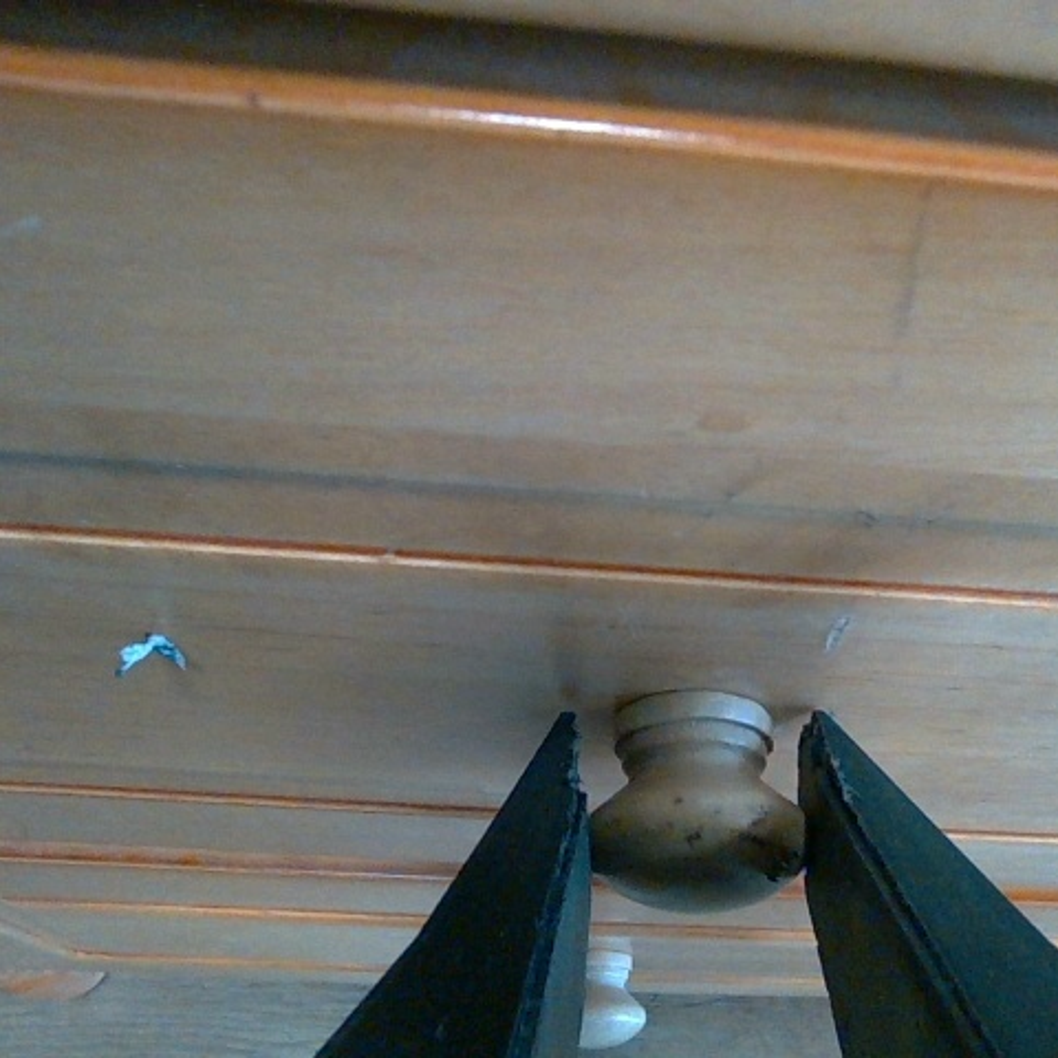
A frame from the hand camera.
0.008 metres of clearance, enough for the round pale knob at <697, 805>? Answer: no
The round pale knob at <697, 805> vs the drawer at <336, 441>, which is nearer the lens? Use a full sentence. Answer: In the depth comparison of the round pale knob at <697, 805> and the drawer at <336, 441>, the closer one is the drawer.
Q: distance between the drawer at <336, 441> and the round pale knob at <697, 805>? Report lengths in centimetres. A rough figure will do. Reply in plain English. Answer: Straight-line distance, the drawer at <336, 441> to the round pale knob at <697, 805>: 5 centimetres.
